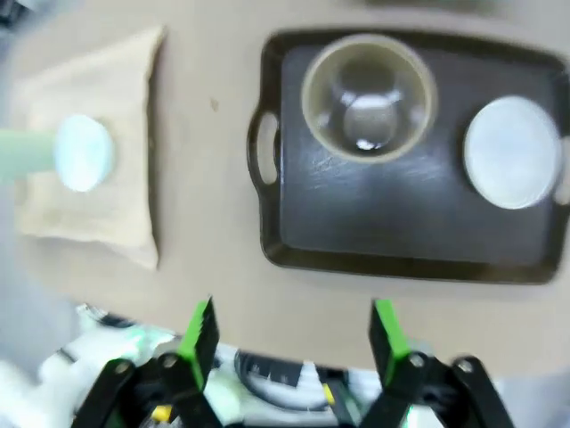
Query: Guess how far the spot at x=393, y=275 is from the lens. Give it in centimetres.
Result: 36.0 cm
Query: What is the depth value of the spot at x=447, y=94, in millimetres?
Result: 323 mm
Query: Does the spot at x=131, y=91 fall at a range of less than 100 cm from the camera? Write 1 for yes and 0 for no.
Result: 1
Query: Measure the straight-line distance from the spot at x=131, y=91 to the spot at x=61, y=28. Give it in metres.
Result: 0.287 m
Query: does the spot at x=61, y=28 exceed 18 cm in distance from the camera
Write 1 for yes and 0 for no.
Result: 1
